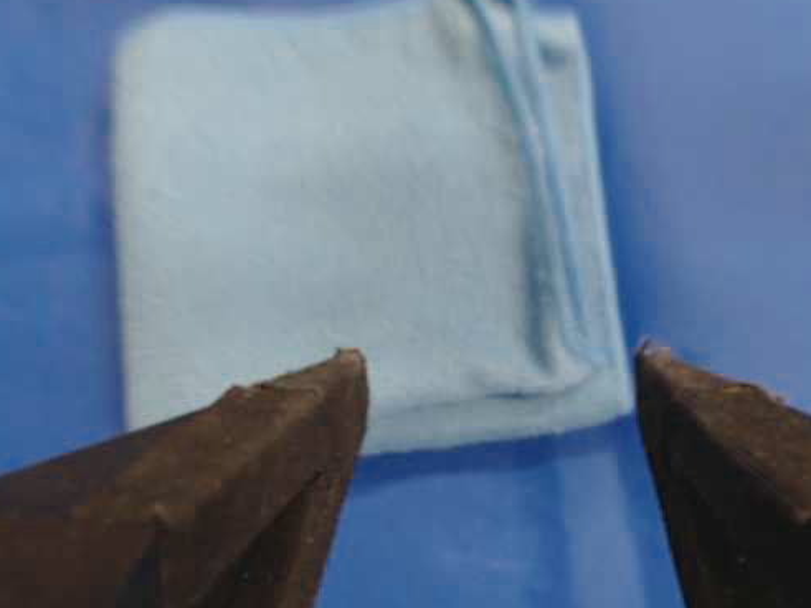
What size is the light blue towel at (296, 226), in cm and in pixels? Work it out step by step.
Physical size ≈ 13.8 cm
Edge pixels: (120, 250), (600, 187)
Size in pixels = sqrt((600 - 120)^2 + (250 - 187)^2) = 484 px
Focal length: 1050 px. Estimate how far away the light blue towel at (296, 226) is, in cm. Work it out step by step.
Depth = focal length * physical size / size in pixels = 1050 * 13.8 / 484 = 29.9 cm
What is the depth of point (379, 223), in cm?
29.5
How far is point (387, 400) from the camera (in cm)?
27.6
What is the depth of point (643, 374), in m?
0.161
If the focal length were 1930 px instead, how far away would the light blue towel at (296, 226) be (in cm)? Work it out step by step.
Depth = focal length * physical size / size in pixels = 1930 * 13.8 / 484 = 55.0 cm
